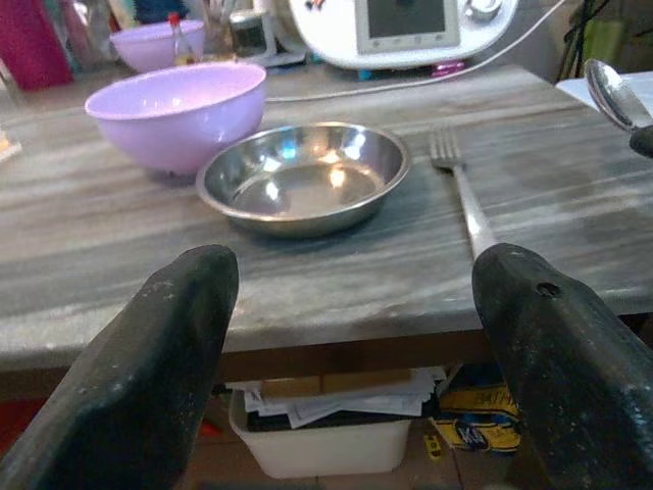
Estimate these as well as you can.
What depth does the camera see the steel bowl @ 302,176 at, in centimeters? 29.6cm
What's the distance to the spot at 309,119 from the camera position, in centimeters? 41.1cm
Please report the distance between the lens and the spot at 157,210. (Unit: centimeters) 28.8cm
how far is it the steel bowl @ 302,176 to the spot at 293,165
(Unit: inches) 0.5in
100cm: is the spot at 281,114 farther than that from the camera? nope
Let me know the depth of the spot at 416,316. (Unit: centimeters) 19.3cm
